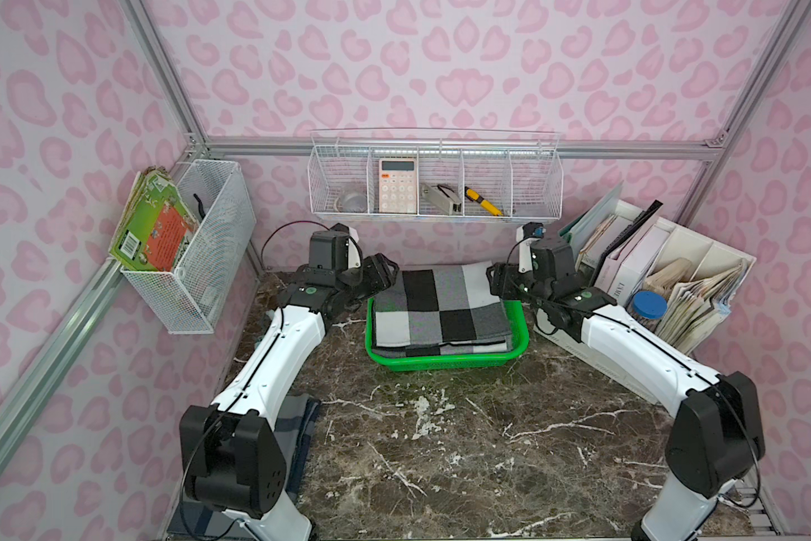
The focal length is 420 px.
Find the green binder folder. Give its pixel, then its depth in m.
(577, 232), 0.860 m
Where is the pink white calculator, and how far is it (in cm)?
(393, 197), 97.0 cm
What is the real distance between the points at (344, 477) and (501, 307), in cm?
51.3
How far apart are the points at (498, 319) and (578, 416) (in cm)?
28.0
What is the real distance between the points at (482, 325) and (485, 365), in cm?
9.9
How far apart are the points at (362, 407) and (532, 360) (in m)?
0.426
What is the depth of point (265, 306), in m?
1.152
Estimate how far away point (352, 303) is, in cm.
79.6
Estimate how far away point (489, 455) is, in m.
0.883
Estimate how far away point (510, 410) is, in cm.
94.8
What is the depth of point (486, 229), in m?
1.176
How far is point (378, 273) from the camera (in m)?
0.754
